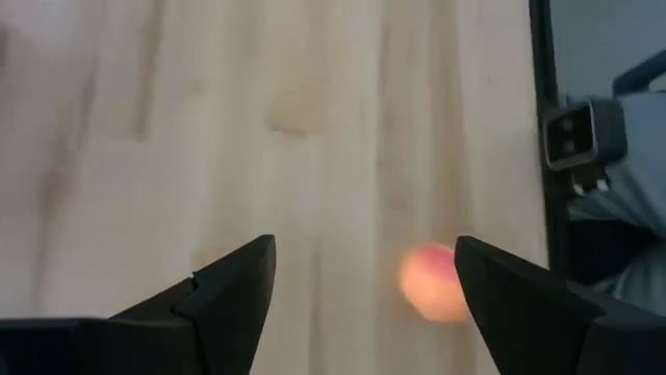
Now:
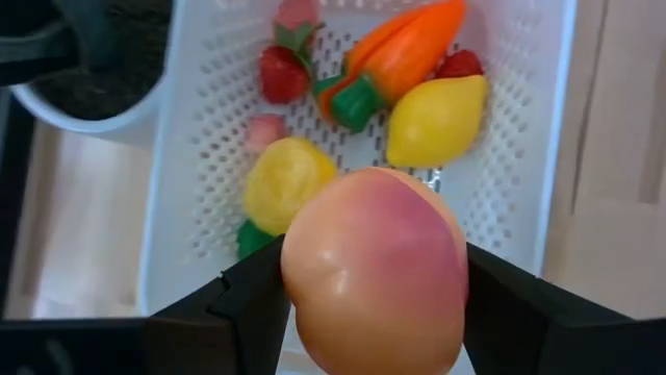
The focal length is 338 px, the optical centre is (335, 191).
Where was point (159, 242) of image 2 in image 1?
out of view
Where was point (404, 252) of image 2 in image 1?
out of view
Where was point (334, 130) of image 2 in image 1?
out of view
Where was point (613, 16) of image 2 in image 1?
[112, 23]
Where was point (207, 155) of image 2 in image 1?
out of view
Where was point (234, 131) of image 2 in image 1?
out of view
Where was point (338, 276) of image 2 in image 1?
out of view
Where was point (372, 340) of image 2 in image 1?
out of view
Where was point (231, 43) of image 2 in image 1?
out of view
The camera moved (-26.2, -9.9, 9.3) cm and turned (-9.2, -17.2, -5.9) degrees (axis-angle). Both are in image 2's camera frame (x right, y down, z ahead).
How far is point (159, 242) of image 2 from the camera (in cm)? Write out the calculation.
Match in image 1: out of view, so can't triangulate
Depth ~ 16.1 cm
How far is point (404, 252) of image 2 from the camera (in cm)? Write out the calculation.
Match in image 1: out of view, so can't triangulate
Depth ~ 7.5 cm
